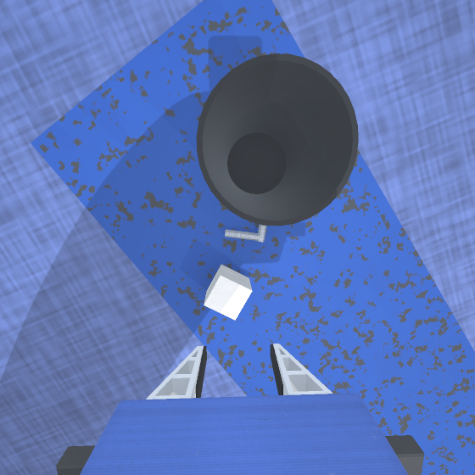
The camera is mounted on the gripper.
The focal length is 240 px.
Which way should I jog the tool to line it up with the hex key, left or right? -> Right.
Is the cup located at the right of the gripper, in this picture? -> Yes.
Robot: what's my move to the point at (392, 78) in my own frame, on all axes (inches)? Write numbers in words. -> Right by five inches / up by seven inches / forward by five inches.
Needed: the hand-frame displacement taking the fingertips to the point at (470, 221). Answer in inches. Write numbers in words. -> Right by nine inches / up by two inches / forward by five inches.
